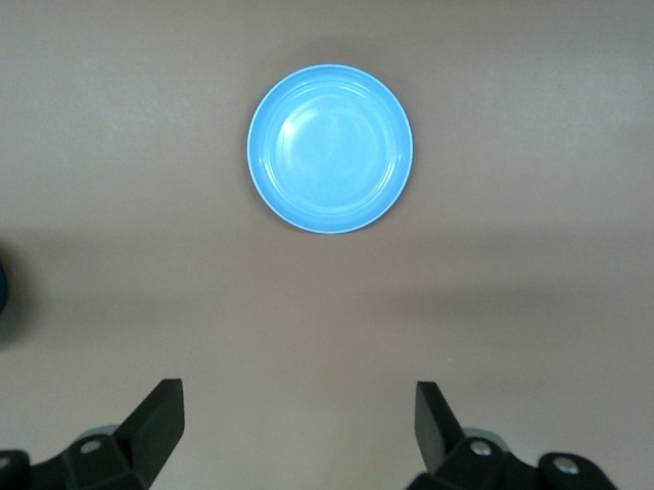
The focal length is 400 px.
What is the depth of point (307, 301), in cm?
53.6
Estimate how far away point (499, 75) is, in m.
0.478
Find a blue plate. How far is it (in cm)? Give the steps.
Location: (330, 142)
Edges: (271, 90), (389, 208)
Size in the image = √((389 − 271)² + (208 − 90)²) = 167 px
Actual size ≈ 20.0 cm
Distance from the camera = focal length × actual size / size in the image = 400 × 20.0 / 167 = 47.9 cm
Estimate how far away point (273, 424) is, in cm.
57.5
